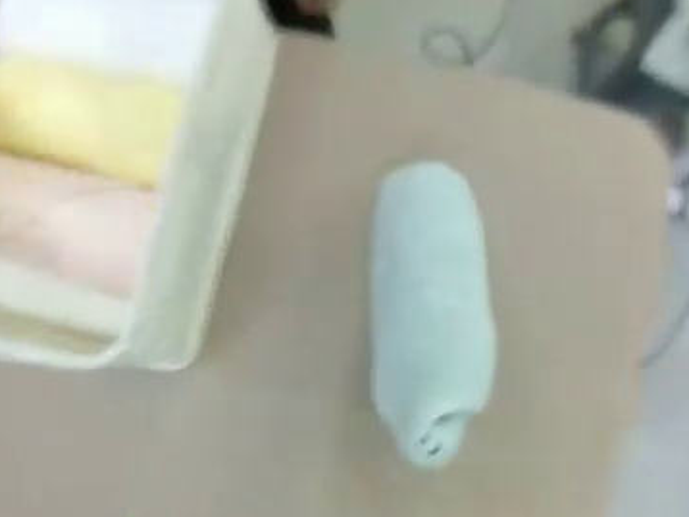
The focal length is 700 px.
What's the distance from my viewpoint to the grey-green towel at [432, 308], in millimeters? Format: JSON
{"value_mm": 380}
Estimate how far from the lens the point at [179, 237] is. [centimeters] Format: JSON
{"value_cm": 42}
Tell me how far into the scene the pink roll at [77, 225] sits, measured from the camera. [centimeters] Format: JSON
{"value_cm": 44}
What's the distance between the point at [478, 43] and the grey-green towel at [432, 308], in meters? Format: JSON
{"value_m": 1.28}
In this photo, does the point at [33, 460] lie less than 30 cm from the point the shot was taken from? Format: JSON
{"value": false}
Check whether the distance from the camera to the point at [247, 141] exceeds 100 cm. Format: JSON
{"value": false}
